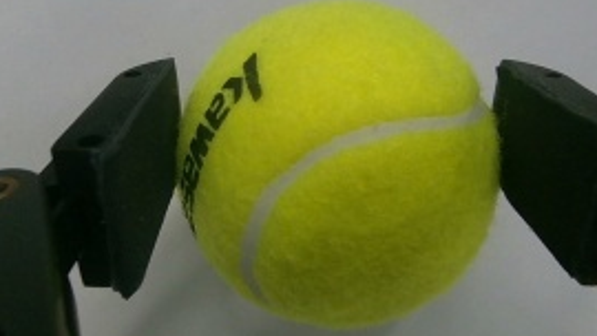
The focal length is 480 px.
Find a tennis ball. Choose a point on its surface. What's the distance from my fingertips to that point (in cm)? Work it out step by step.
Where the fingertips would meet: pixel (326, 114), depth ≈ 10.8 cm
Tennis ball: pixel (339, 138), depth ≈ 6.6 cm
Ahead = object depth − fingertip depth = 6.6 − 10.8 = -4.2 cm
Right of the fingertips ≈ 0.0 cm
Down from the fingertips ≈ 0.5 cm
Distance = √(ahead² + right² + down²) = √((-4.2)² + 0.0² + 0.5²) = 4.2 cm
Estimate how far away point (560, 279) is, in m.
0.15
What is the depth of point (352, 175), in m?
0.07
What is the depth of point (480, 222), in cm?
8.3
